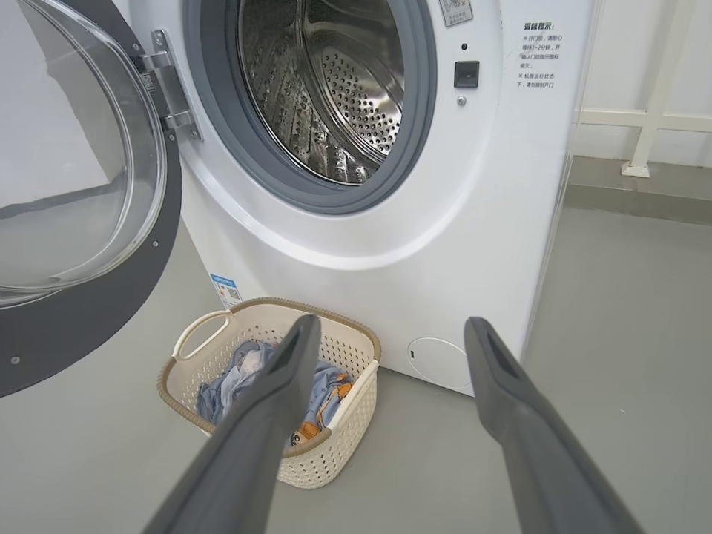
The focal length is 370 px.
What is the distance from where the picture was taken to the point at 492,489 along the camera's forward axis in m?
0.46

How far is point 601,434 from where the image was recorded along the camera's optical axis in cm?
49.6

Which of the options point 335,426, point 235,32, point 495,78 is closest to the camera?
point 495,78

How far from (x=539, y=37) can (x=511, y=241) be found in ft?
0.60

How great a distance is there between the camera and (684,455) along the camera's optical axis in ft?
1.49

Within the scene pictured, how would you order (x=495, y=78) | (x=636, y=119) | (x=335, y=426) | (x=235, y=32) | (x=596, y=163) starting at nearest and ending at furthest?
(x=495, y=78), (x=335, y=426), (x=235, y=32), (x=636, y=119), (x=596, y=163)

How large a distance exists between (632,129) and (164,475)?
1338mm

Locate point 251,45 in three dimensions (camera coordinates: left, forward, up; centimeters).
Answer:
(14.1, 50.2, 29.9)

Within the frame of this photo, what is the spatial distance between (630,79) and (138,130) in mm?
1142

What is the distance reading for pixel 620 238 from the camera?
87.7 centimetres

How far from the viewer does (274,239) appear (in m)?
0.58

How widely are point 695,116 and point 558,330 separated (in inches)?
28.58

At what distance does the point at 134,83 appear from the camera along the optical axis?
46.1 cm

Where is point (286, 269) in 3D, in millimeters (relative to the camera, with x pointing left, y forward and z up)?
(108, 594, -4)

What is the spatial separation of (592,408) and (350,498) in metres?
0.38

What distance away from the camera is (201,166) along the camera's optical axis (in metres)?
0.57

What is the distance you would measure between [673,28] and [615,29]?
0.13 meters

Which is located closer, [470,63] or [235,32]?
[470,63]

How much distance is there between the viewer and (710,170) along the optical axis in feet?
3.21

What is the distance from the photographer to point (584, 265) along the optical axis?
0.81 meters

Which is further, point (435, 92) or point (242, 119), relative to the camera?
point (242, 119)

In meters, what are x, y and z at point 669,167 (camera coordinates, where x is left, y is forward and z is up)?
(-0.932, 1.023, 0.298)

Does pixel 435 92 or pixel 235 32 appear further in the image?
pixel 235 32
